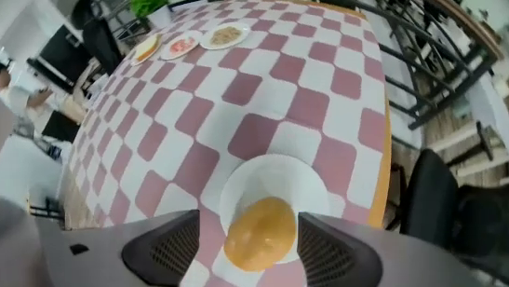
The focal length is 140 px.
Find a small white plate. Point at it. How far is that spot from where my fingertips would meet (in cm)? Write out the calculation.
Where the fingertips would meet: pixel (237, 211), depth ≈ 10.7 cm
Small white plate: pixel (273, 174), depth ≈ 20.0 cm
Forward = object depth - fingertip depth = 20.0 - 10.7 = 9.3 cm
Right of the fingertips ≈ 4.6 cm
Down from the fingertips ≈ -1.1 cm
Total distance = sqrt(forward^2 + right^2 + down^2) = sqrt(9.3^2 + 4.6^2 + (-1.1)^2) = 10.4 cm
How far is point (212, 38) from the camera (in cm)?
35.4
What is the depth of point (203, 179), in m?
0.224
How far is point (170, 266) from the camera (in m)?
0.056
